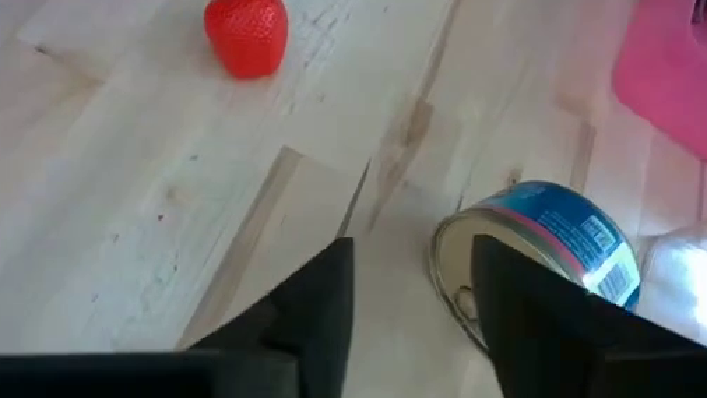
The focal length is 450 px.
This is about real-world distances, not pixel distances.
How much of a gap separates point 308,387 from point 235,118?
0.613ft

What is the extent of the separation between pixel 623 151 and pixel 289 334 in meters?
0.30

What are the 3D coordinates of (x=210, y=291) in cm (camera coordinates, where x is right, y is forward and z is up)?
(-6.3, 20.7, -4.1)

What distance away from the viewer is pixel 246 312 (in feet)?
0.23

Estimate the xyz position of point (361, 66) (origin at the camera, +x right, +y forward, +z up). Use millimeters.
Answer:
(5, 258, 76)

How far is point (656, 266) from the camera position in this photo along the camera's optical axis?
0.28 metres

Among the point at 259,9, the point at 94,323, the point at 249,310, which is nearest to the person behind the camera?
the point at 249,310

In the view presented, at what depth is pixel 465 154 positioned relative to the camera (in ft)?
0.85

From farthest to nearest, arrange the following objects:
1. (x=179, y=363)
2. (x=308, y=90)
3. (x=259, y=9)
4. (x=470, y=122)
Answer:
1. (x=470, y=122)
2. (x=308, y=90)
3. (x=259, y=9)
4. (x=179, y=363)

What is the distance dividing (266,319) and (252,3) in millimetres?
184

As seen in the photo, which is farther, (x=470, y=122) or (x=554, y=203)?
(x=470, y=122)

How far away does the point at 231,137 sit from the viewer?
8.96 inches

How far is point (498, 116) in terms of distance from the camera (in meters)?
0.27

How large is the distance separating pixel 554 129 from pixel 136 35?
24.5 cm

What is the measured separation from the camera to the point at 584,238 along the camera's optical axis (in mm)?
169

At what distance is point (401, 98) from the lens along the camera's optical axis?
0.26m

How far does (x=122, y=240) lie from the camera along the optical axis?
20.4 cm

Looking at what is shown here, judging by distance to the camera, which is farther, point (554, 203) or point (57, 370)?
point (554, 203)

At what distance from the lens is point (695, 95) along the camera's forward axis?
0.27m

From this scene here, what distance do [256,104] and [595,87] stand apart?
0.23 m

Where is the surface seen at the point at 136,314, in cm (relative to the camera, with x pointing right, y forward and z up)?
(-9.1, 19.8, -4.9)

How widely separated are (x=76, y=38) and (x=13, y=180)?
0.241 feet
